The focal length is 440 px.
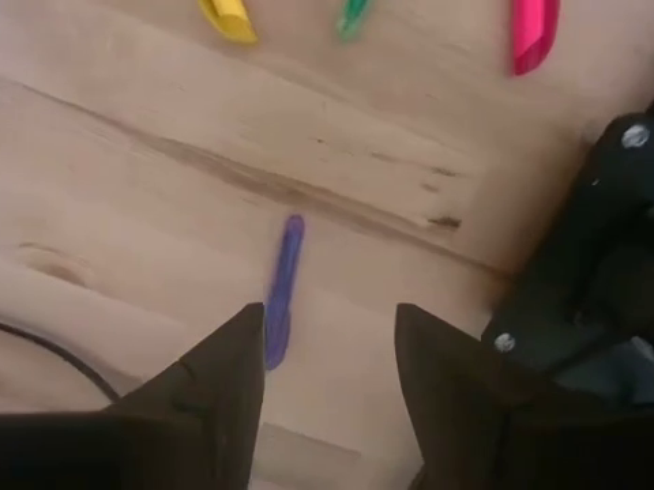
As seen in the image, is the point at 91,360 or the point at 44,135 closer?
the point at 44,135

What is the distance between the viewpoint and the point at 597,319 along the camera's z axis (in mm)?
213

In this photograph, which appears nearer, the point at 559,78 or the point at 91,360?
the point at 559,78

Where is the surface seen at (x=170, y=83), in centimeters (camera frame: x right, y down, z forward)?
(-7.3, -7.5, 19.9)

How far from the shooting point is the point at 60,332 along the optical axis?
0.238m

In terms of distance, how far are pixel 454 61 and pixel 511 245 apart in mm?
96

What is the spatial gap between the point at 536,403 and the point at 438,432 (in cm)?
2.7

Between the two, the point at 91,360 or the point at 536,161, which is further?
the point at 91,360

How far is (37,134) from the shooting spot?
0.203 m

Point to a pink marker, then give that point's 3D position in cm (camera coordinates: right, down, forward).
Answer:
(534, 31), at (8.8, -9.1, 19.4)

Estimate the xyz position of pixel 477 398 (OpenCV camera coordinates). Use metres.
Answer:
(0.024, 0.024, 0.072)

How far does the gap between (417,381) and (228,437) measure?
0.145 ft

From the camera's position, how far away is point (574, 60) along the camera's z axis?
20.6 cm

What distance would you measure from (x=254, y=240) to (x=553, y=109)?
0.155 meters

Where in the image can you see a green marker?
(352, 14)

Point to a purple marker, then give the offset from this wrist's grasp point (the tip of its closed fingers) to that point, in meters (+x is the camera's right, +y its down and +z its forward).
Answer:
(282, 289), offset (-0.025, 0.004, 0.124)

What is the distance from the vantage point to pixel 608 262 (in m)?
0.193

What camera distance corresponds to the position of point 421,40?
0.655 feet

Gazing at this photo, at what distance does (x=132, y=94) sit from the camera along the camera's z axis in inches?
7.87

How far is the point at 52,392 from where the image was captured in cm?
25.1
